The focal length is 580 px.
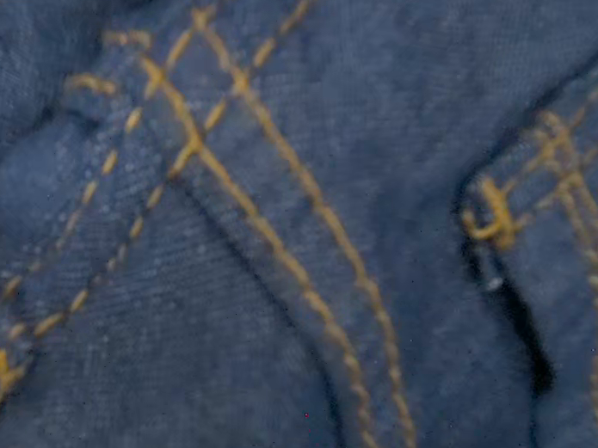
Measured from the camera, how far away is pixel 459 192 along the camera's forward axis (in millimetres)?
104

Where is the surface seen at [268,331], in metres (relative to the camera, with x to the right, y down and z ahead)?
(-0.005, 0.014, 0.086)

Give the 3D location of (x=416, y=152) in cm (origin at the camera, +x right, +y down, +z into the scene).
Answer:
(1.5, -0.9, 9.9)

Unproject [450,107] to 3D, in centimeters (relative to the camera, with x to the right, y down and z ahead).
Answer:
(2.0, -1.5, 10.1)

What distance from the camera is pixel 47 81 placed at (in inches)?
3.34

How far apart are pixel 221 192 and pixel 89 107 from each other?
2.1cm

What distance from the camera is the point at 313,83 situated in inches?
3.50

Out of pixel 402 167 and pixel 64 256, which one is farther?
pixel 402 167

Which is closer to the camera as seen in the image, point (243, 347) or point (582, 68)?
point (243, 347)

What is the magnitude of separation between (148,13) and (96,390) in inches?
1.96

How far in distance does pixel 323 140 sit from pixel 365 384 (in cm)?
3.4

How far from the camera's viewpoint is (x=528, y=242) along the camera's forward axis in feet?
0.352

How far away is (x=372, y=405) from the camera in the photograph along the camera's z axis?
0.095 meters

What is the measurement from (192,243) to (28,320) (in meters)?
0.025

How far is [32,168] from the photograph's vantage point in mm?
74

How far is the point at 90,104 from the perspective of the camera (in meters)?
0.079

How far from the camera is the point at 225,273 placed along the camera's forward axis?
3.29 inches

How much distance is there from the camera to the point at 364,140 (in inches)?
3.67

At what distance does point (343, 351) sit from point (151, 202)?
35mm

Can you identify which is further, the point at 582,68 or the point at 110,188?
the point at 582,68
